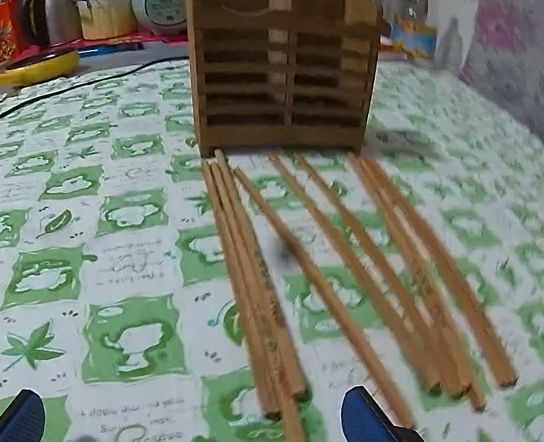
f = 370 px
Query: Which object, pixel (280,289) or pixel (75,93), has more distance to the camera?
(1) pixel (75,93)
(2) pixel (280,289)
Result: 1
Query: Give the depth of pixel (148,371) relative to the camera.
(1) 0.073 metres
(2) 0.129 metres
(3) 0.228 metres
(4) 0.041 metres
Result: 2
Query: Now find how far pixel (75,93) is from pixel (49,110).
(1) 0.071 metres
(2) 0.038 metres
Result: 1
